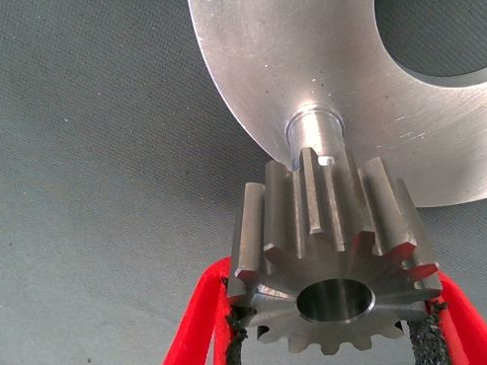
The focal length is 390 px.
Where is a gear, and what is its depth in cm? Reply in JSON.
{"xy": [334, 263], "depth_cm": 6.9}
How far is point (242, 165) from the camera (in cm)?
12.3
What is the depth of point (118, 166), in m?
0.121
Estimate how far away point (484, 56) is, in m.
0.104
